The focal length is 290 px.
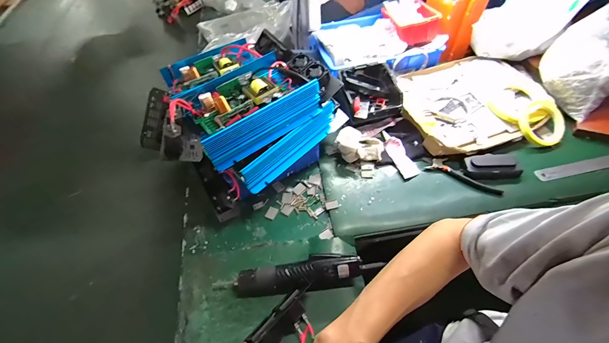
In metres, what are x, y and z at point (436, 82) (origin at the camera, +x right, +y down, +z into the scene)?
(0.321, -0.218, 0.695)

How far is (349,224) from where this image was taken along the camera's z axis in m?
0.527

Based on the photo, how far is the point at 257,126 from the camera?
1.557 ft

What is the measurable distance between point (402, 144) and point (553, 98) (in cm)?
33.2

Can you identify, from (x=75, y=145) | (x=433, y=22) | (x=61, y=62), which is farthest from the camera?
(x=75, y=145)

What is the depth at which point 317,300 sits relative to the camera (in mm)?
458

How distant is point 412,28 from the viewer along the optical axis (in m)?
0.657

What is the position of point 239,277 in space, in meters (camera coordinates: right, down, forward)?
(-0.106, 0.172, 0.463)

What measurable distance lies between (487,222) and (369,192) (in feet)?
0.818

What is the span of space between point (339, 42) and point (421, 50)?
19.9 centimetres

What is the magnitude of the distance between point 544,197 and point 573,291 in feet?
1.211

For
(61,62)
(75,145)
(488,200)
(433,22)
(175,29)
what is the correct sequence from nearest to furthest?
1. (488,200)
2. (433,22)
3. (175,29)
4. (61,62)
5. (75,145)

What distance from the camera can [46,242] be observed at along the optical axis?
835mm

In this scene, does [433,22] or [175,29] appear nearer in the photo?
[433,22]

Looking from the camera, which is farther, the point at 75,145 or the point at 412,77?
the point at 75,145

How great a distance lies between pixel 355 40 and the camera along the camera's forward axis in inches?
28.03

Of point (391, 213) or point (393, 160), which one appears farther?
point (393, 160)

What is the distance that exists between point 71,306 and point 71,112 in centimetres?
97.7

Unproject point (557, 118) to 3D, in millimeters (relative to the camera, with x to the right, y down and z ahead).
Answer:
(522, -110, 588)

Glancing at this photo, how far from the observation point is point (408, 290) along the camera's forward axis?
35.7cm

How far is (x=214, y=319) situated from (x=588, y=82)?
82.8 cm

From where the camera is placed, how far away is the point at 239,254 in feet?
1.670

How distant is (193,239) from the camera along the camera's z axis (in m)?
0.534
